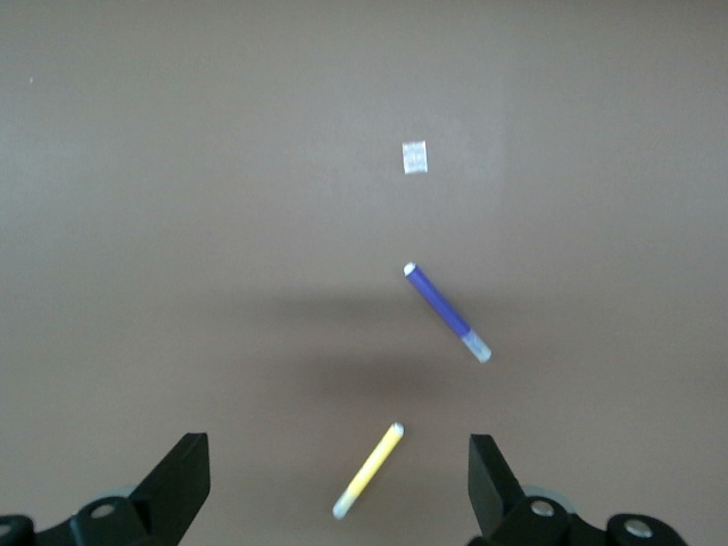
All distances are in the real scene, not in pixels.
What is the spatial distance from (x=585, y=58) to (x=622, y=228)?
17.4cm

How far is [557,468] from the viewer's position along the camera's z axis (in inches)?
19.44

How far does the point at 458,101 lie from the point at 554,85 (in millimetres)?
96

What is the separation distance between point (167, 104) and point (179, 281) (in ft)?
0.627

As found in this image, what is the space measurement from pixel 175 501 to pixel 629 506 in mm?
547

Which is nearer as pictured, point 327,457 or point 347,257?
point 347,257

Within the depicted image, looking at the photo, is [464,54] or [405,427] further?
[405,427]

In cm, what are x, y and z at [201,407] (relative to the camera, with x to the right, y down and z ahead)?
(-19.4, 15.2, 51.3)

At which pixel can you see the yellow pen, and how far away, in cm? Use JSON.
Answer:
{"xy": [369, 471], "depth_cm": 49.8}

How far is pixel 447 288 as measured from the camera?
474mm

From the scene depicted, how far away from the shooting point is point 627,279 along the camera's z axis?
18.10 inches

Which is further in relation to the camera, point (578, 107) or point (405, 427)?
point (405, 427)

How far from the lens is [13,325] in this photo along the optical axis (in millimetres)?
515

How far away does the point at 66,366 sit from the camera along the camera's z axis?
1.698 ft

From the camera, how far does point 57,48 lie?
465mm

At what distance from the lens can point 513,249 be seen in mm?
463

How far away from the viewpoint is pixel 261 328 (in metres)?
0.494

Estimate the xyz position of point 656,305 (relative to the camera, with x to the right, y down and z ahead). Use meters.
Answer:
(0.305, 0.029, 0.461)
